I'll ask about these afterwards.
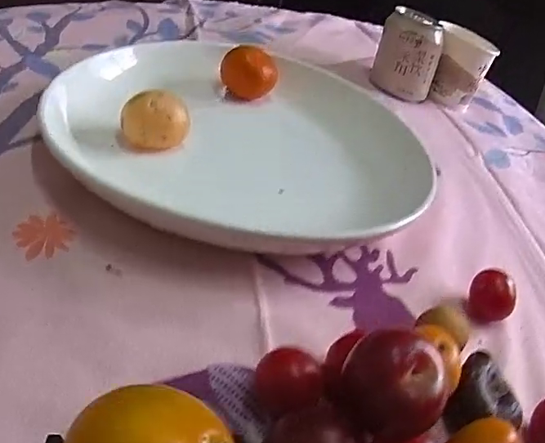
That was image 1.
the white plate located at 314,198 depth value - 309 mm.
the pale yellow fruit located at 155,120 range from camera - 292 mm.
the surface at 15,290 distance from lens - 206 mm.
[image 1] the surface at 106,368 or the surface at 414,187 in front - The surface at 106,368.
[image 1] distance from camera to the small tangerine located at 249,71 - 378 mm.
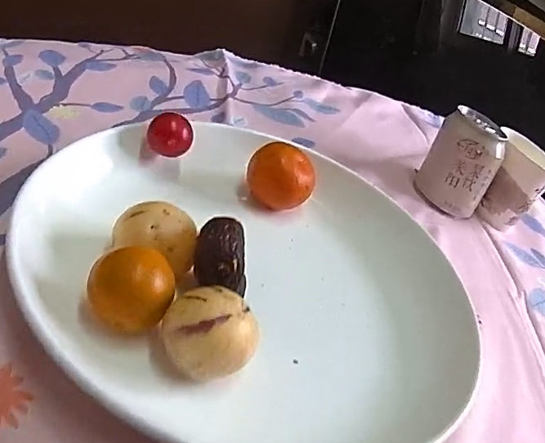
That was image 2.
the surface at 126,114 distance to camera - 395 mm.
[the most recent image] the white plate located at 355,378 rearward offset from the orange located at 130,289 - 45 mm.
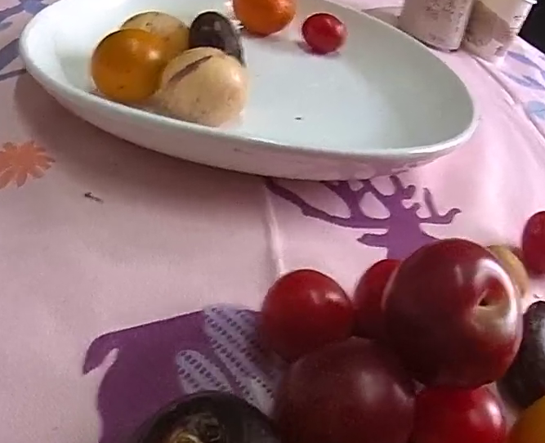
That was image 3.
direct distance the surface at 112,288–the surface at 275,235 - 67 mm.
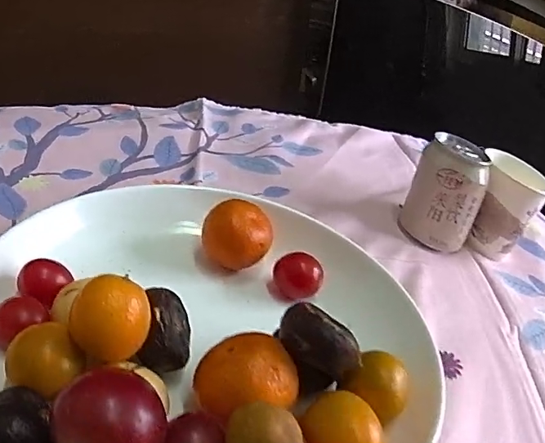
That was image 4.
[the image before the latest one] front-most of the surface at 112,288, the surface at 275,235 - The surface at 112,288.
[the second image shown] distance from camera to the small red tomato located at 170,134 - 307 mm.
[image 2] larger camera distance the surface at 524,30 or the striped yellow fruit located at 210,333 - The surface at 524,30.
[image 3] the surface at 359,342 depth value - 128 mm.
